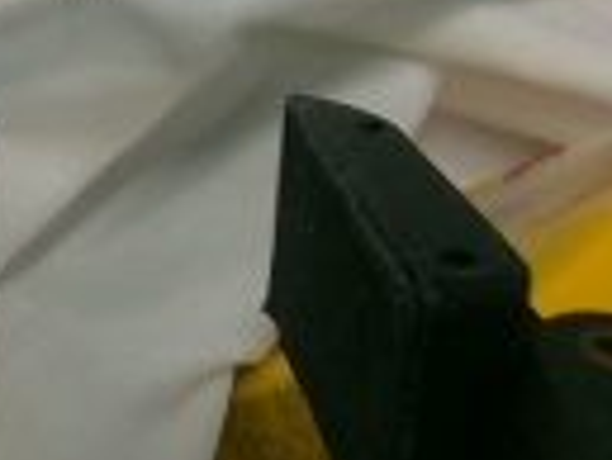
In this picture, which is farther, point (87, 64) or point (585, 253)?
point (87, 64)

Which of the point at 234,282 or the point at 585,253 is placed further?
the point at 234,282

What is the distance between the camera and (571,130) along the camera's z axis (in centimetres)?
23.8

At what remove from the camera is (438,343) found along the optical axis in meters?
0.08

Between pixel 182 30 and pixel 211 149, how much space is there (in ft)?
0.12

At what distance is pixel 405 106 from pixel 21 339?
0.10m

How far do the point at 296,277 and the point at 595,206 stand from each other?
1.72 inches

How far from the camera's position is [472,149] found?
250 millimetres

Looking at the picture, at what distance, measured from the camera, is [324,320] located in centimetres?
9.7

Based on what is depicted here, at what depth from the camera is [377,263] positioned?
0.08 meters

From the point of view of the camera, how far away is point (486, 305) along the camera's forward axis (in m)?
0.08

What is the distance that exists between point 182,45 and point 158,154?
3.1 centimetres

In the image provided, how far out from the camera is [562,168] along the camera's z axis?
0.465 ft

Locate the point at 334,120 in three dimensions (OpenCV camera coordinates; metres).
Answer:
(0.002, -0.011, 0.106)

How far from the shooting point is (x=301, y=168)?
0.335ft

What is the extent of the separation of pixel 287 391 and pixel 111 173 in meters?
0.05

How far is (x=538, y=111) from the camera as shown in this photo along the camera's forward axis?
0.23 meters

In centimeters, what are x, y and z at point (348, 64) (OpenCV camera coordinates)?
(0.8, -3.3, 21.3)

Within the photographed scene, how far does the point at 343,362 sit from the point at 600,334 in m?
0.02

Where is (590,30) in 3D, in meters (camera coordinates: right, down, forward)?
(0.057, -0.042, 0.232)
